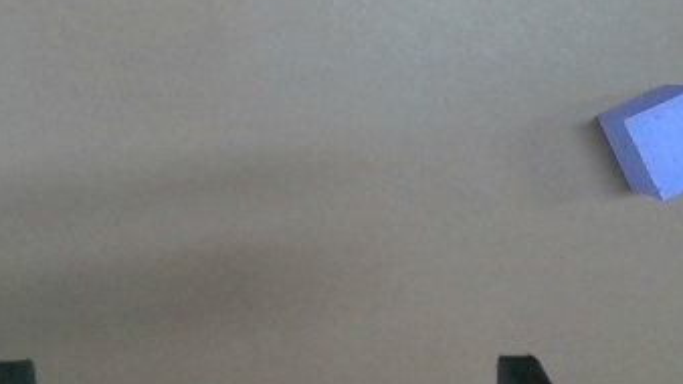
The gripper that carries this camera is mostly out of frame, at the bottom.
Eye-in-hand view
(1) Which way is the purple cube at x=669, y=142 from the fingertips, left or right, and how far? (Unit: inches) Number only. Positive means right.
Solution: 9.8
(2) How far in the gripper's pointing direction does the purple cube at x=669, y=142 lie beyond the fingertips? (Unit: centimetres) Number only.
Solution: 36.2
